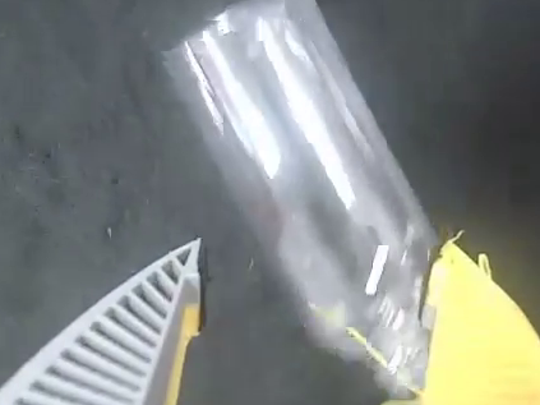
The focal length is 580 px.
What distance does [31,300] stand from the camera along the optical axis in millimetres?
207

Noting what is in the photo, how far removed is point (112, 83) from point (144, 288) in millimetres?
89

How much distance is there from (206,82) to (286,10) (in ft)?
0.10

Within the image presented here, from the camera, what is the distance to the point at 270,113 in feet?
0.57

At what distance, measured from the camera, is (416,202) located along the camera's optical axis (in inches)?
6.71

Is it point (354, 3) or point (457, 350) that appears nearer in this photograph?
point (457, 350)

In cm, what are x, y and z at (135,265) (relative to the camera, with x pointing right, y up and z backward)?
(-4.5, -2.1, -19.5)

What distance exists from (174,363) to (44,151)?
0.11 m

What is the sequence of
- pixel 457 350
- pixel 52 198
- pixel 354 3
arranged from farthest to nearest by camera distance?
pixel 52 198 → pixel 354 3 → pixel 457 350

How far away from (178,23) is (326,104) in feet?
0.17

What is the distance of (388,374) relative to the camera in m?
0.18

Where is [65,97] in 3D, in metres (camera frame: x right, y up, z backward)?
(-0.066, 0.034, -0.185)

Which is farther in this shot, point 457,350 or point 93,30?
point 93,30

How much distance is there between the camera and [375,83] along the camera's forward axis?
165mm

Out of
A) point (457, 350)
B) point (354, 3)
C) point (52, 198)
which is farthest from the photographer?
point (52, 198)

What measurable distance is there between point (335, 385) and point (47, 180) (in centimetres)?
11.6

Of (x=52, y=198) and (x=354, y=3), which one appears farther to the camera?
(x=52, y=198)

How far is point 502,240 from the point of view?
0.553 feet

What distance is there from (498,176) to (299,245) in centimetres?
6.2

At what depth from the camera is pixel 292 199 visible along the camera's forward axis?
0.584 ft

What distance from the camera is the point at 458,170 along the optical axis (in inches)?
6.53

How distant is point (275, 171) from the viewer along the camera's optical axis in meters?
0.18

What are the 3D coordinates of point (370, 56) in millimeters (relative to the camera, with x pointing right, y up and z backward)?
(29, 41, -163)
